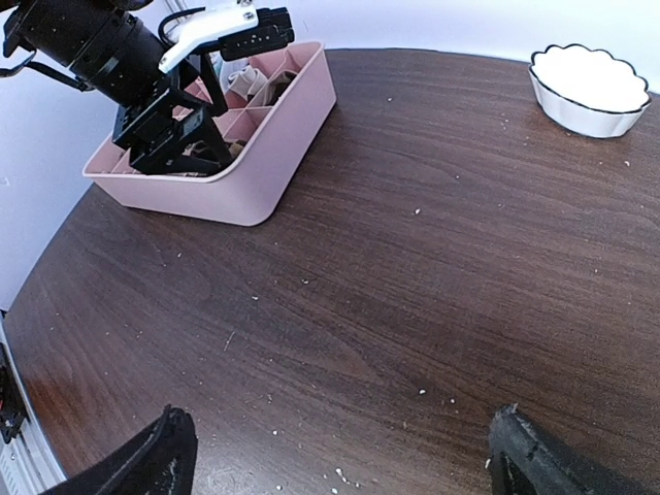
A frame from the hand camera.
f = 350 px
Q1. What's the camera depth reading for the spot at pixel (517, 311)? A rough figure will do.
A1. 22 cm from the camera.

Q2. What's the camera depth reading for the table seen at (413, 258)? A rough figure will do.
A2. 27 cm from the camera.

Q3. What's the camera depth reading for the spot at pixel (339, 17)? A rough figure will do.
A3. 49 cm from the camera.

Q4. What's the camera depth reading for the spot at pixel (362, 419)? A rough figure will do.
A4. 22 cm from the camera.

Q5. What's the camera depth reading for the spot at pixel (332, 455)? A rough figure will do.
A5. 21 cm from the camera.

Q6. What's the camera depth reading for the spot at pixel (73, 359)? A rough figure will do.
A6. 32 cm from the camera.

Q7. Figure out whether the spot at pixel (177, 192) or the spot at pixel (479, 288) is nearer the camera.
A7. Going with the spot at pixel (479, 288).

